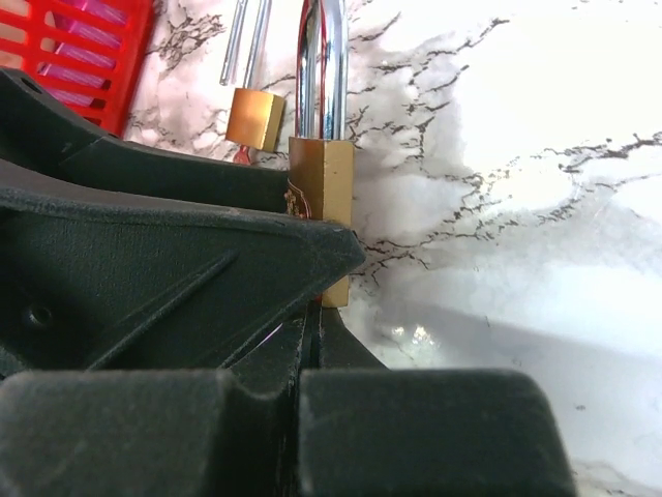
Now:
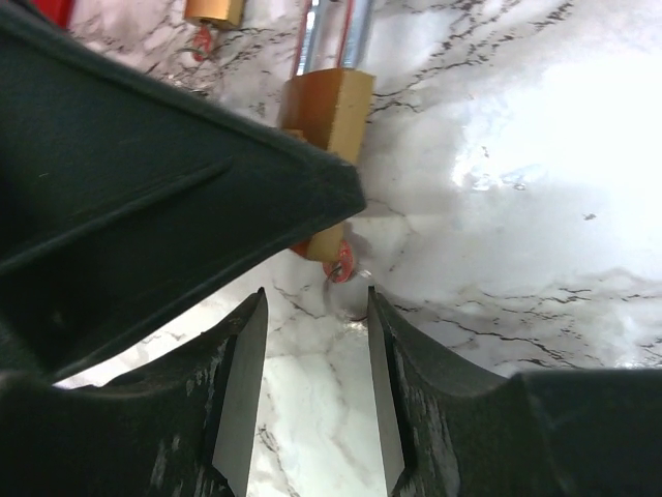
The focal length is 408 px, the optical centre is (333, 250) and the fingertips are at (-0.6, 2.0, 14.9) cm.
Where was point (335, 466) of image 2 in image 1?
out of view
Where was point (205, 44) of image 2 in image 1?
[243, 163]
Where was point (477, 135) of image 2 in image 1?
[481, 304]
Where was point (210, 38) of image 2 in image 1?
[248, 158]
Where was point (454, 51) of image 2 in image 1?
[464, 222]
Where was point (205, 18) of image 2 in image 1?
[244, 145]
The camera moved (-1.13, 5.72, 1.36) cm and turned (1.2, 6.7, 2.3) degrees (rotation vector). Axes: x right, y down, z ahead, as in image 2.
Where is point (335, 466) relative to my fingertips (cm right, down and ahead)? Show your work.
Same point in image 1: out of view, so can't triangulate
Estimated depth ≈ 17.1 cm
Right of the camera = (x - centre x) × depth / focal length = (335 - 333) × 17.1 / 408 = 0.1 cm
Down from the camera = (y - centre y) × depth / focal length = (466 - 250) × 17.1 / 408 = 9.1 cm
From the fingertips = (right, down, depth) - fingertips = (0.1, 9.1, 17.1) - (-0.6, 2.0, 14.9) = (0.7, 7.1, 2.2) cm
Is that point where the fingertips would close? no
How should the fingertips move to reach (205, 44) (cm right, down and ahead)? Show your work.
Same point in image 1: (243, 163)
Lens distortion: small
With the camera's turn undone = (243, 163) rotated by (-1.2, -6.7, -2.3) degrees = (189, 174)
Shift in y = 174 - 44 = 130 px
Pixels from centre = 174 - 250 = -76 px
Depth = (focal length × move down - pixels from centre × move ahead) / shift = (408 × 5.72 - (-76) × 1.36) / 130 = (2333.76 - (-103.36)) / 130 = 2437.12 / 130 = 18.7 cm
Right of the camera ≈ -6.0 cm
Down from the camera ≈ -9.6 cm
From the fingertips = (right, down, depth) - fingertips = (-6.0, -9.6, 18.7) - (-0.6, 2.0, 14.9) = (-5.4, -11.6, 3.8) cm
Is that point where the fingertips would close? no
